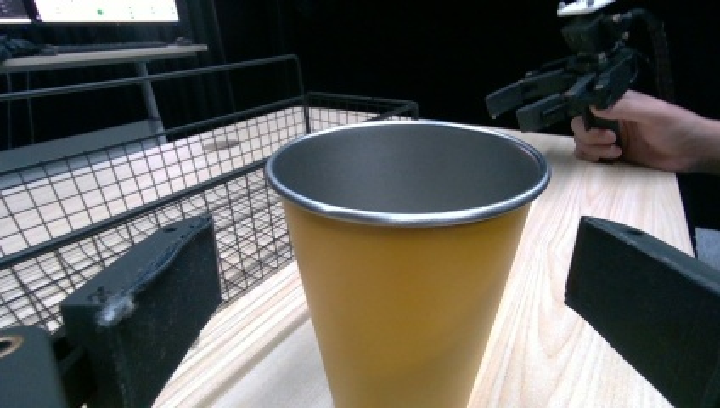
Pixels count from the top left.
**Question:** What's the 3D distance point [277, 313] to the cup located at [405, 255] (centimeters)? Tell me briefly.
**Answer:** Somewhere around 14.5 centimeters.

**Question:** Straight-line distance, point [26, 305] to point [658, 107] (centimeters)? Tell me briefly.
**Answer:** Estimated: 51.9 centimeters.

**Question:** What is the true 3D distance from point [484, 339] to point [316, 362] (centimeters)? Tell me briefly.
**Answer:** About 9.2 centimeters.

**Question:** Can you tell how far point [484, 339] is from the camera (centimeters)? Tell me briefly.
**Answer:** Somewhere near 12.3 centimeters.

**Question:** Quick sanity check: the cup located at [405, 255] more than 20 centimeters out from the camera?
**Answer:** No.

